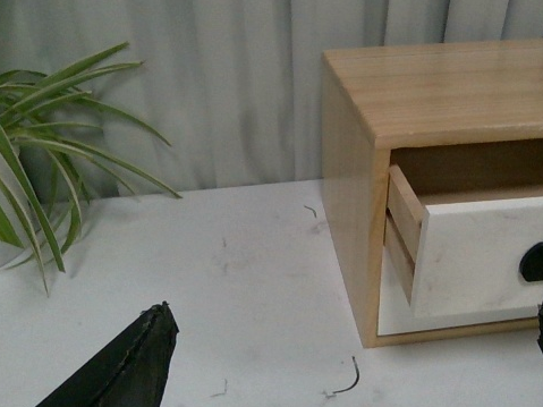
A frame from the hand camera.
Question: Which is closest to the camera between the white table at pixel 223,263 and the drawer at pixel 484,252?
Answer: The drawer.

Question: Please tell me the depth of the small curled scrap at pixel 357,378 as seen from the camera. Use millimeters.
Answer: Approximately 373 mm.

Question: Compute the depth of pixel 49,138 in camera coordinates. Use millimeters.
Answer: Approximately 517 mm.

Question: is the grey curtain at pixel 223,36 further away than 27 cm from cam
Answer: Yes.

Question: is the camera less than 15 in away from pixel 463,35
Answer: No.

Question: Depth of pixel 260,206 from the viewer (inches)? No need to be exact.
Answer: Approximately 24 in.

